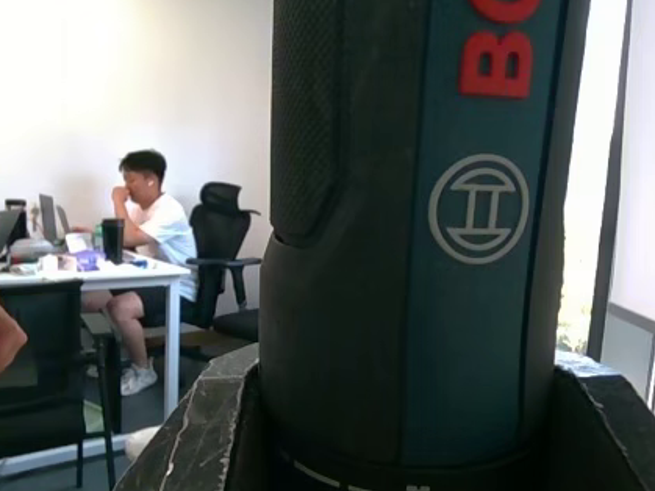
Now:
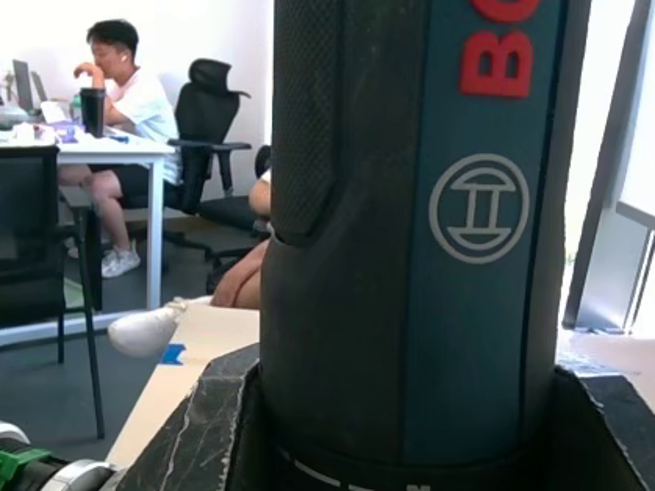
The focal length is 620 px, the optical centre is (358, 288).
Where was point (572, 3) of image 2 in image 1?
on the gripper
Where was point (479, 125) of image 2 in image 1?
on the gripper
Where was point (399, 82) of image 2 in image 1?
on the gripper
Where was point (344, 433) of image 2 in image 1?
on the gripper
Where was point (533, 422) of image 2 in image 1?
on the gripper
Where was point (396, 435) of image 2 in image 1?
on the gripper
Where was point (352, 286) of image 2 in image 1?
on the gripper
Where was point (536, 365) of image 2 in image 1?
on the gripper
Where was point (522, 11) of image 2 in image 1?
on the gripper
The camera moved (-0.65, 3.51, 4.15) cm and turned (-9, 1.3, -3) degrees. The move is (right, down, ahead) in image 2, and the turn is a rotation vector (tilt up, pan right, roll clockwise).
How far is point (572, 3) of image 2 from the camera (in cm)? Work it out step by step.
In image 1: it moves with the camera, so can't triangulate
Estimated depth: about 6.3 cm
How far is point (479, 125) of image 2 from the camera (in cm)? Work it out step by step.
In image 1: it moves with the camera, so can't triangulate
Estimated depth: about 6.3 cm
